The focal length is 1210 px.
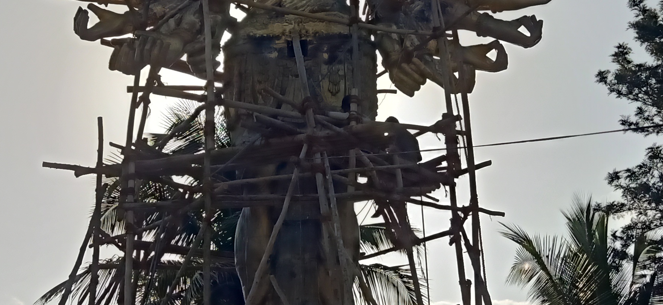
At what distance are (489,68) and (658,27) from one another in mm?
6777

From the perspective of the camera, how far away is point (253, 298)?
8260 millimetres

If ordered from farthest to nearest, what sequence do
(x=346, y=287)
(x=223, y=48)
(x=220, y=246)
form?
(x=220, y=246)
(x=223, y=48)
(x=346, y=287)

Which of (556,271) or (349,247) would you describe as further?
(556,271)

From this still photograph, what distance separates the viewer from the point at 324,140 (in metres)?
8.76

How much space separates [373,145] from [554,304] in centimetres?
828

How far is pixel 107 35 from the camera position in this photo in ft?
33.0

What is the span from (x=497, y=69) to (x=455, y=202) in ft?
5.79

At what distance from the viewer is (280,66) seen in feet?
31.6

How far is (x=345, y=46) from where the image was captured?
31.9ft

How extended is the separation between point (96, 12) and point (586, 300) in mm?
8774

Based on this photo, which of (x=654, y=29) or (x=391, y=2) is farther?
(x=654, y=29)

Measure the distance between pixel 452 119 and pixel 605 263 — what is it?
8.11 meters

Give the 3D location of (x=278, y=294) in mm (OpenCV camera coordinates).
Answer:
(-379, 1022, 8707)

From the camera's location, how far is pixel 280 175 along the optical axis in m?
9.10

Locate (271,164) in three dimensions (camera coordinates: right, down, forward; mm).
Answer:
(-456, 94, 9219)

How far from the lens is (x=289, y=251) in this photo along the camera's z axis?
358 inches

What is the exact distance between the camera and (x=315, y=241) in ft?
30.0

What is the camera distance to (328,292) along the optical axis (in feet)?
29.5

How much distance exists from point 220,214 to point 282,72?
650cm

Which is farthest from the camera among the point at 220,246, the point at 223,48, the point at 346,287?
the point at 220,246

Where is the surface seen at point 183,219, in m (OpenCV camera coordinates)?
(-1.19, 0.54, 9.73)
